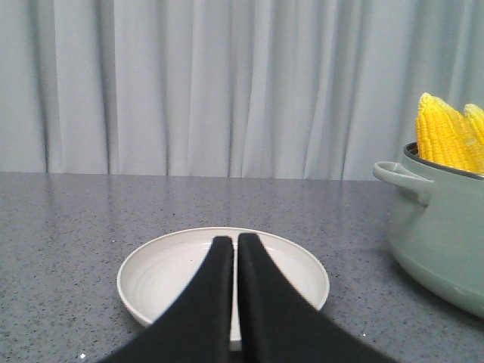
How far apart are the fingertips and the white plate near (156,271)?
28.8cm

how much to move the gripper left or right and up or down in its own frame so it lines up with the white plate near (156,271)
left: 7.5cm, down: 17.1cm

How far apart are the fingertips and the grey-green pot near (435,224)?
28.7cm

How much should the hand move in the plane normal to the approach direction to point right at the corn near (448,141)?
right: 22.5cm, down: 5.0cm

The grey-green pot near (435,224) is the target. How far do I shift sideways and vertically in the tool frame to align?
right: 18.5cm, down: 10.4cm

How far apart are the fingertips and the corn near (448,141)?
35.5cm

